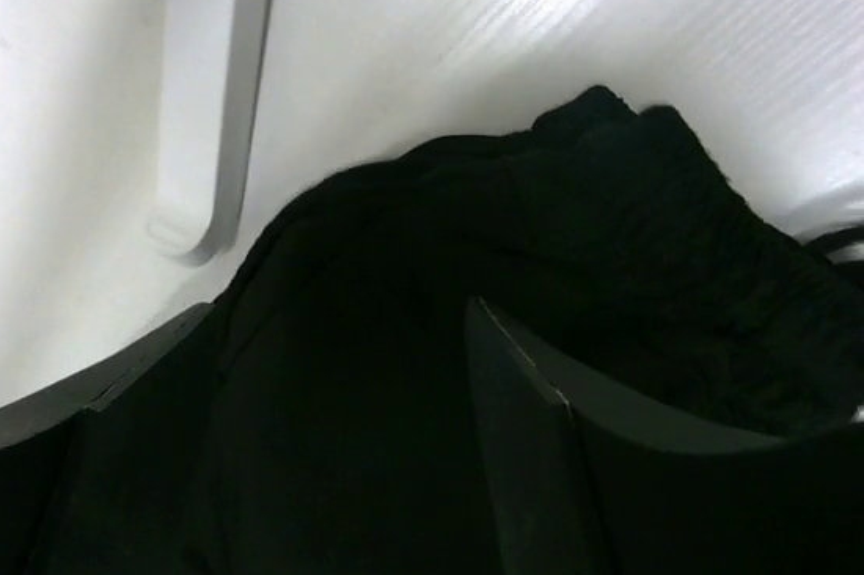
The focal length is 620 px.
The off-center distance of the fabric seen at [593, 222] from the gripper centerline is 7 centimeters right.
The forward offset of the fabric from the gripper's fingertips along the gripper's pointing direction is 4 centimeters.
